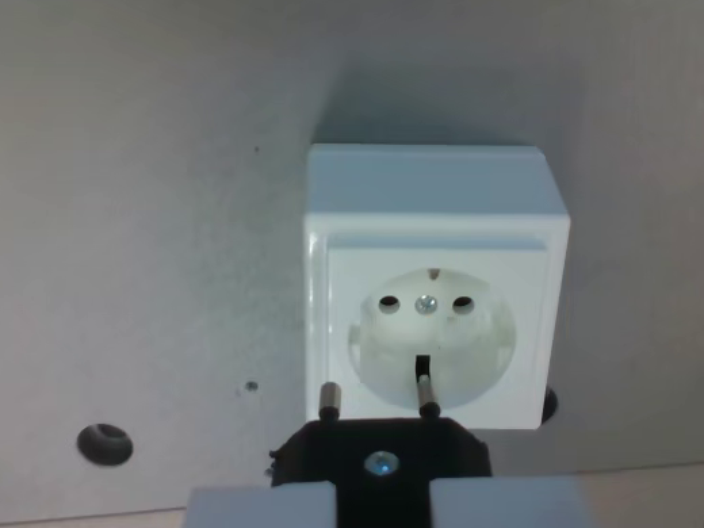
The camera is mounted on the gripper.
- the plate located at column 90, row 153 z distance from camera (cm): 22.9
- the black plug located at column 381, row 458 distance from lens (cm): 11.8
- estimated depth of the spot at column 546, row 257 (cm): 19.4
